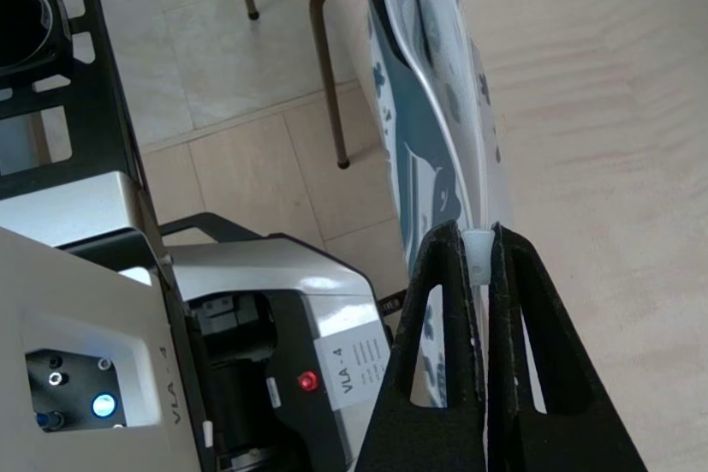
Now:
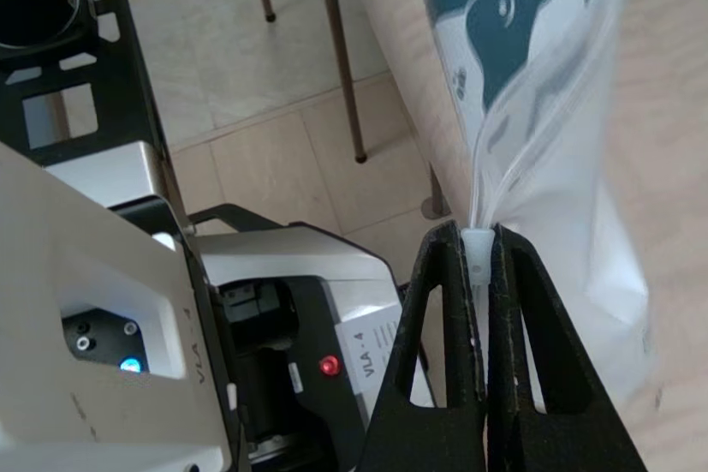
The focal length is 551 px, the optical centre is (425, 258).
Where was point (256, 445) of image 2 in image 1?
[232, 462]
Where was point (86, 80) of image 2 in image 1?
[60, 102]
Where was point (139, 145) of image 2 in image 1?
[115, 175]
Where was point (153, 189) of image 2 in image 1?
[129, 221]
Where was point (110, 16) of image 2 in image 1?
[85, 36]
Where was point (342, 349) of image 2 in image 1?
[320, 364]
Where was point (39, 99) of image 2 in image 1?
[11, 120]
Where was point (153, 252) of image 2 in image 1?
[128, 292]
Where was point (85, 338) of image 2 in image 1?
[57, 373]
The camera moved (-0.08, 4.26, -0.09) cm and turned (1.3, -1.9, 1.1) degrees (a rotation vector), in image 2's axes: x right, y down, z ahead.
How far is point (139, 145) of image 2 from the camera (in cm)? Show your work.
Match in image 1: (115, 175)
Lens distortion: small
Corrected for the turn = (115, 175) rotated by (-1.3, 1.9, -1.1) degrees = (138, 195)
Shift in y = 195 - 145 = 50 px
Pixels from centre = 195 - 258 = -63 px
Depth = (focal length × move down - pixels from centre × move ahead) / shift = (551 × 4.26 - (-63) × (-0.09)) / 50 = (2347.26 - 5.67) / 50 = 2341.59 / 50 = 46.8 cm
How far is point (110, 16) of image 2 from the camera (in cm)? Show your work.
Match in image 1: (85, 36)
Lens distortion: small
Corrected for the turn = (85, 36) rotated by (-1.3, 1.9, -1.1) degrees = (109, 61)
Shift in y = 61 - 16 = 45 px
Pixels from centre = 61 - 258 = -197 px
Depth = (focal length × move down - pixels from centre × move ahead) / shift = (551 × 4.26 - (-197) × (-0.09)) / 45 = (2347.26 - 17.73) / 45 = 2329.53 / 45 = 51.8 cm
